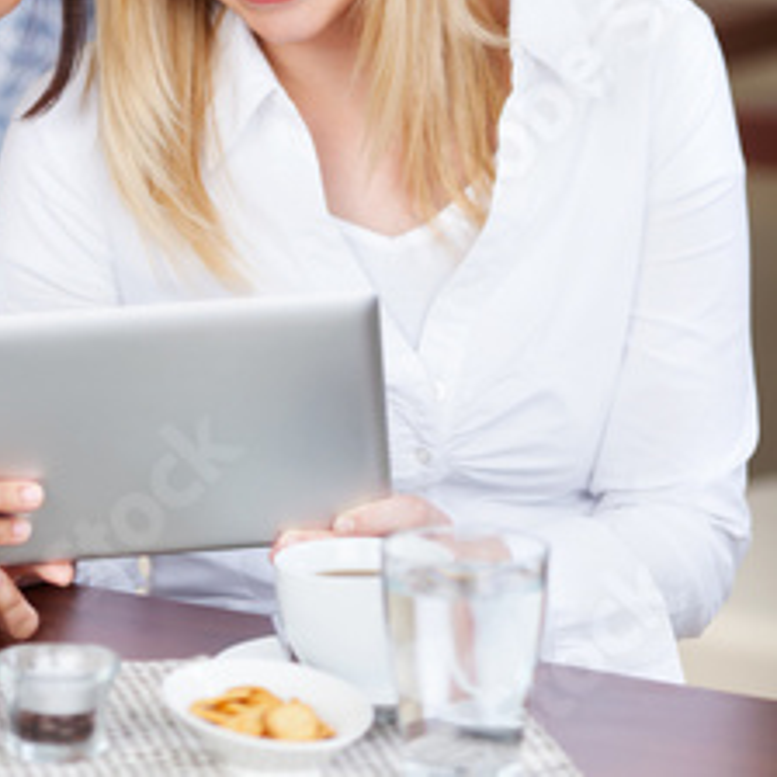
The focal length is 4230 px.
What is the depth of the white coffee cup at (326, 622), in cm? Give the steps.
Edge pixels: (362, 537), (377, 708)
Actual size ≈ 8.7 cm
Size in the image = sqrt((377 - 362)^2 + (708 - 537)^2) = 172 px
Distance from the camera = focal length * actual size / size in the image = 4230 * 8.7 / 172 = 214.0 cm
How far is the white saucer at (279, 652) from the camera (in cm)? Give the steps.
Edge pixels: (231, 645), (394, 700)
Actual size ≈ 8.9 cm
Size in the image = sqrt((394 - 231)^2 + (700 - 645)^2) = 172 px
Distance from the camera = focal length * actual size / size in the image = 4230 * 8.9 / 172 = 218.9 cm
